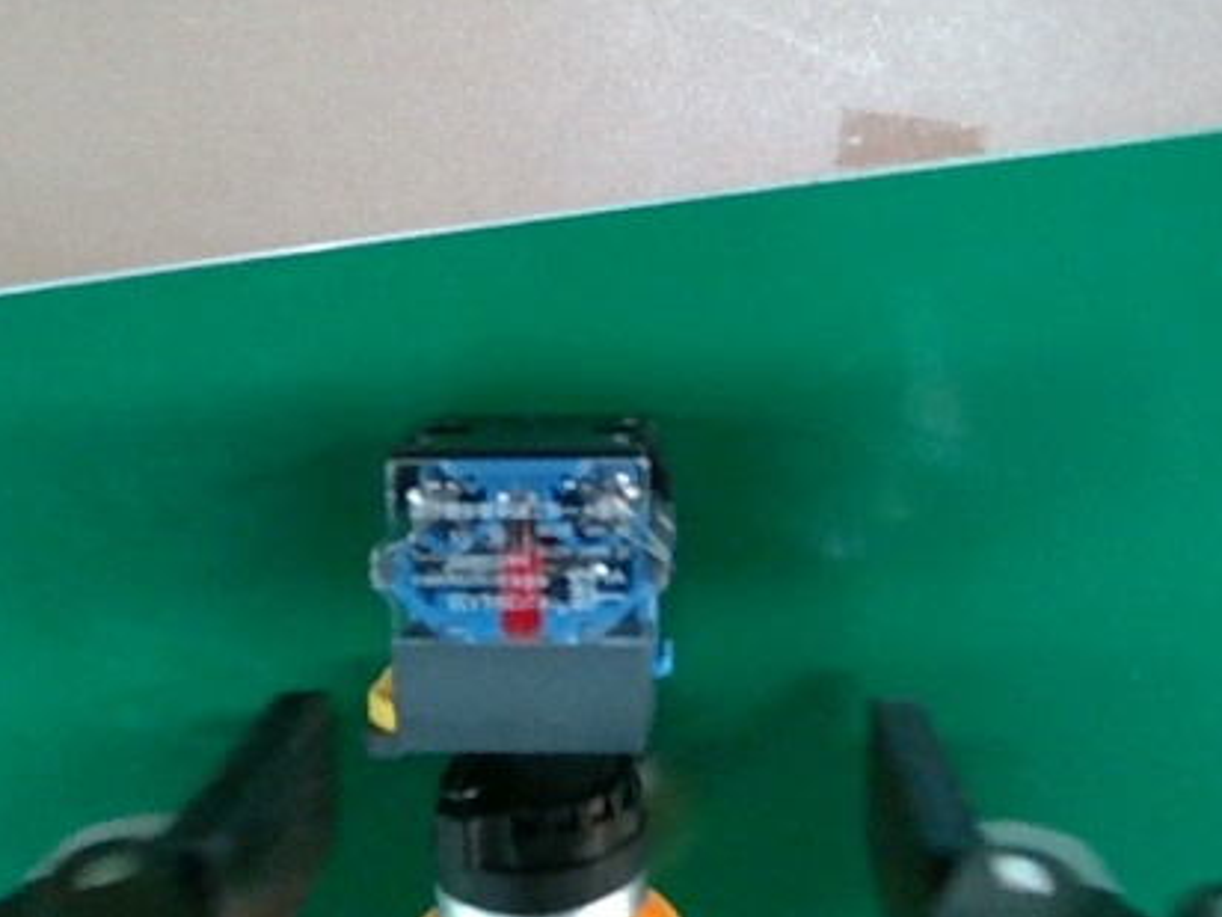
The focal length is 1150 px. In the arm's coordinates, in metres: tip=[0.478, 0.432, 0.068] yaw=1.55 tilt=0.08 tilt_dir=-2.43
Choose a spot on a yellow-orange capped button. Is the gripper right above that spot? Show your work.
Yellow-orange capped button: pixel (523, 609)
Where the gripper would land: (608, 746)
Error right in the picture ≈ -0.008 m
Error up in the picture ≈ 0.026 m
Picture right, in the arm's axes = (cos(yaw), sin(yaw)) = (cos(1.55), sin(1.55)) = (0.021, 1.000)
Picture up, in the arm's axes = (-sin(yaw), cos(yaw)) = (-1.000, 0.021)
Move = error right * picture right + error up * picture up = -0.008 * (0.021, 1.000) + 0.026 * (-1.000, 0.021) = (-0.026, -0.007) m
Goal = tip + move = (0.478, 0.432) + (-0.026, -0.007) = (0.452, 0.425) m
Length of the move = sqrt((-0.026)^2 + (-0.007)^2) = 0.027 m
Lined up (within 0.02 m)? 0.027 >= 0.02, so no
